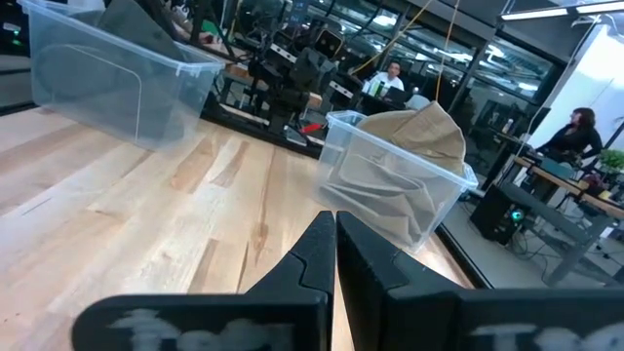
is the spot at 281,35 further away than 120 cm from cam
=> No.
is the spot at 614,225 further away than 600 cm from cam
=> No.
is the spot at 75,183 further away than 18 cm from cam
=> Yes.
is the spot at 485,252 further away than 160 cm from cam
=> Yes.
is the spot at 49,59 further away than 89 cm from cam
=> No.
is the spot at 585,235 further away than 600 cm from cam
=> No.
